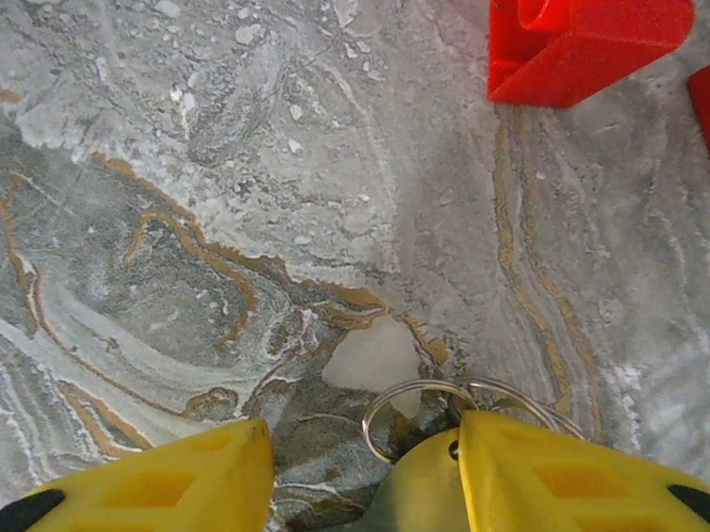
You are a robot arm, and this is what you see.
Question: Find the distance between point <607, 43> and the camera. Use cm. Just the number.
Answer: 7.5

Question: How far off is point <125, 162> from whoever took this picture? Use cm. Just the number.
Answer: 9.2

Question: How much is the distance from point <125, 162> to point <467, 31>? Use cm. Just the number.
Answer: 7.5

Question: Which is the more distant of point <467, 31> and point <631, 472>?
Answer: point <467, 31>

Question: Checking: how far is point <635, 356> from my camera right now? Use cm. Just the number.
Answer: 10.7

